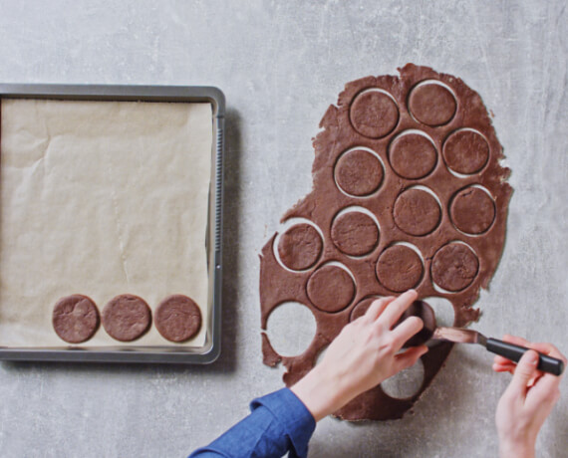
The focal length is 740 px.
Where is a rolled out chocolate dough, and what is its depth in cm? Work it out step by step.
Position in the image: (410, 225)
Endpoints: (335, 413), (448, 76)
Apparent size = sqrt((448 - 335)^2 + (413 - 76)^2) = 355 px
Actual size ≈ 44.6 cm
Depth = focal length * actual size / apparent size = 740 * 44.6 / 355 = 93.0 cm
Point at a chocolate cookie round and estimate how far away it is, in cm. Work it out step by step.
Position in the image: (127, 318)
Endpoints: (103, 325), (149, 310)
Apparent size = sqrt((149 - 103)^2 + (325 - 310)^2) = 48 px
Actual size ≈ 6.0 cm
Depth = focal length * actual size / apparent size = 740 * 6.0 / 48 = 92.5 cm
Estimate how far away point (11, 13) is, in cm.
95.2
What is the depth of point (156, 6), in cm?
94.6
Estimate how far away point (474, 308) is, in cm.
91.6
